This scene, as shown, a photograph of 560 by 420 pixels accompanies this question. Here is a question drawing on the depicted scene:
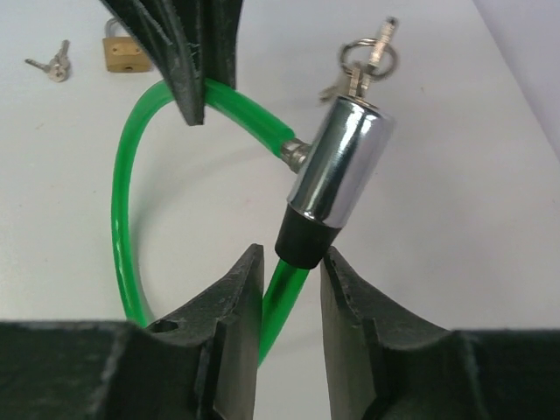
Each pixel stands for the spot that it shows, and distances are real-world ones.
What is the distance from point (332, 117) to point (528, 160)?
482 millimetres

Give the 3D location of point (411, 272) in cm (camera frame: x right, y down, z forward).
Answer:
(13.5, 6.4, 37.9)

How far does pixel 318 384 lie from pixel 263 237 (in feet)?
0.446

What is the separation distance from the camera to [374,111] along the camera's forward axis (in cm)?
11.0

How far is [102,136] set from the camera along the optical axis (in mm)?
335

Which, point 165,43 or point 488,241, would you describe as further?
point 488,241

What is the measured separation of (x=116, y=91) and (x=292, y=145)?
281 mm

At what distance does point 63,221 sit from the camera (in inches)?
12.03

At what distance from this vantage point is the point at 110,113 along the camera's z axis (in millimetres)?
344

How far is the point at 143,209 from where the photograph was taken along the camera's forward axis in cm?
32.6

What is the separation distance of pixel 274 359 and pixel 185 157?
19.4cm

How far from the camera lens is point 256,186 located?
0.362 metres

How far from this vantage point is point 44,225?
30.1 cm

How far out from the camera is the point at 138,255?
313mm

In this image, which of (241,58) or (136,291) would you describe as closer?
(136,291)

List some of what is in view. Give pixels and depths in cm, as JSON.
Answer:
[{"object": "chrome lock cylinder", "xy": [342, 161], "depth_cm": 11.3}]

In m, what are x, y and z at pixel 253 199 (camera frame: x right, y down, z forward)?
(-0.025, -0.010, 0.357)

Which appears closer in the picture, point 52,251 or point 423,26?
point 52,251
